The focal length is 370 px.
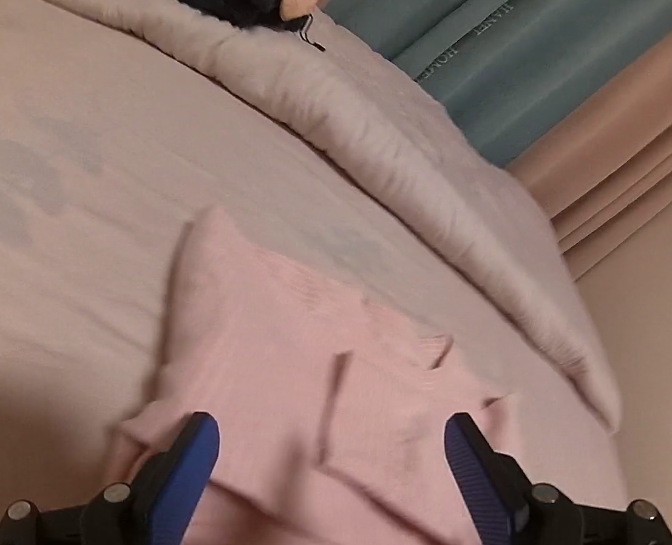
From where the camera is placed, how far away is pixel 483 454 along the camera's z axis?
0.084 m

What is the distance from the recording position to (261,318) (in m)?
0.216

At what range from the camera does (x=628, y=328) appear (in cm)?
110.2

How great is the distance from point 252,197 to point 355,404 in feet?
0.600

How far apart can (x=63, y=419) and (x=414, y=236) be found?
43.5 cm

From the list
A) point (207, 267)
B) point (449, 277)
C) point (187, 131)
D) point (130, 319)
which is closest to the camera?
point (130, 319)

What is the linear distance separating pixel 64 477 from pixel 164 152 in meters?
0.237

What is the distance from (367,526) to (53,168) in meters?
0.289

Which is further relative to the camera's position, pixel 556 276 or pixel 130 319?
pixel 556 276

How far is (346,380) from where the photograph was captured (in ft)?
0.764

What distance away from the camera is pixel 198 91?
350mm

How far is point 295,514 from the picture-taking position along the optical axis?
15.0 cm

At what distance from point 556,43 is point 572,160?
43.2cm

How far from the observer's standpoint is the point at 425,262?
448 millimetres

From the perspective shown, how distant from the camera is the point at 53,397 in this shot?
116mm

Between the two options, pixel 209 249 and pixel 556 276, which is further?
pixel 556 276

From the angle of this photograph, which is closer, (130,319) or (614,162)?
(130,319)

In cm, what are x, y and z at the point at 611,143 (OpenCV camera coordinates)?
(100.7, -51.7, 103.6)

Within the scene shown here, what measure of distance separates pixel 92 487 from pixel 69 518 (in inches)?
2.73

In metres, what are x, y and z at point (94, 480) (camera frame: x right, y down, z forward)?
(-0.098, 0.079, 0.107)

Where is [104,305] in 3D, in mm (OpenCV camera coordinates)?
(-116, 13, 160)

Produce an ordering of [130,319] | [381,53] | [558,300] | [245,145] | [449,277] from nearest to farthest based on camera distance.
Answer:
[130,319], [245,145], [449,277], [558,300], [381,53]

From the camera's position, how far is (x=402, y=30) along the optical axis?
0.927 metres
